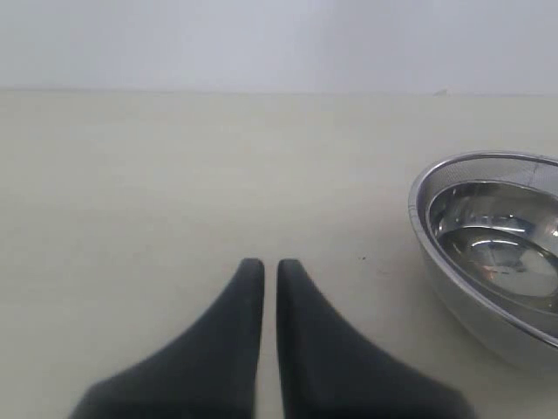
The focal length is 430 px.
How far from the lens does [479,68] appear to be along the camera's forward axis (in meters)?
0.68

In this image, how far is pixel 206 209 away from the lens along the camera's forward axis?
1.413 feet

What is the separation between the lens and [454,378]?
28.8cm

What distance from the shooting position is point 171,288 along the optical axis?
0.34 metres

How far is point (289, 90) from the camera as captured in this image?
0.69m

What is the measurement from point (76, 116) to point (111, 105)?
55 millimetres

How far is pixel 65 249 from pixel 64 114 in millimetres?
290

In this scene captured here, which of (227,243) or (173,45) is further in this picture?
(173,45)

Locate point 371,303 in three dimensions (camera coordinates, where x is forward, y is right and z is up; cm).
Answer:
(33.8, 7.4, -8.9)

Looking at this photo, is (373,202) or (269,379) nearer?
(269,379)

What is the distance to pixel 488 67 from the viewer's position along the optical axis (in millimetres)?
682

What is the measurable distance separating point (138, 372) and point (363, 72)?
671mm

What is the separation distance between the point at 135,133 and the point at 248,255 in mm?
275

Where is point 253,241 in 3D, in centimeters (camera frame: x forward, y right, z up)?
(39.4, -2.2, -4.7)

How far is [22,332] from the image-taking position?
30.7 centimetres

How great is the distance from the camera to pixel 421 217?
0.29 meters

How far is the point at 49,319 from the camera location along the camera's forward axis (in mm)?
316

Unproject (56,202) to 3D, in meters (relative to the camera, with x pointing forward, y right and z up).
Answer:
(0.431, -0.220, -0.013)

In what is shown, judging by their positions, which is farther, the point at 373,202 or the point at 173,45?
the point at 173,45

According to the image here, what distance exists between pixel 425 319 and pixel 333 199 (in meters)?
0.16

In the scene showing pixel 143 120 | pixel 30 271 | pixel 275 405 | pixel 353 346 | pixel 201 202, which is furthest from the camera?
pixel 143 120

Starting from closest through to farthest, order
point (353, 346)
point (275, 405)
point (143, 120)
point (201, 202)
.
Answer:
point (353, 346) < point (275, 405) < point (201, 202) < point (143, 120)

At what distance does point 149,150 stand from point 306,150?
0.19m
